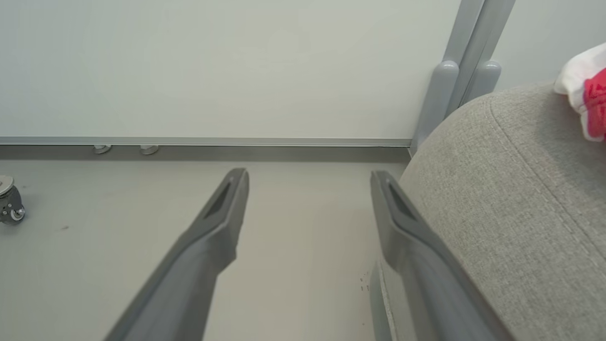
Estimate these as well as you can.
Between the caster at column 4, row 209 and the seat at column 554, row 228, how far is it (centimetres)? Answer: about 67.0 cm
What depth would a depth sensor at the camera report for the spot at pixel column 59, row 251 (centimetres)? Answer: about 45.4 cm
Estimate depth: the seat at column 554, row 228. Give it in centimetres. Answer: about 14.5 cm
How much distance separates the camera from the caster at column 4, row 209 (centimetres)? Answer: about 45.9 cm
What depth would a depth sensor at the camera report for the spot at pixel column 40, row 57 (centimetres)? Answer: about 42.3 cm
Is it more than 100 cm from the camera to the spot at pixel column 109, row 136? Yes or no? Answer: no
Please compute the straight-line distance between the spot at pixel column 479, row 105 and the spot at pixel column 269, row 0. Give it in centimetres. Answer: about 29.1 cm
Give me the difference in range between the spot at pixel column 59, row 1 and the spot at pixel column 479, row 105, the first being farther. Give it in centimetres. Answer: about 14.1 cm
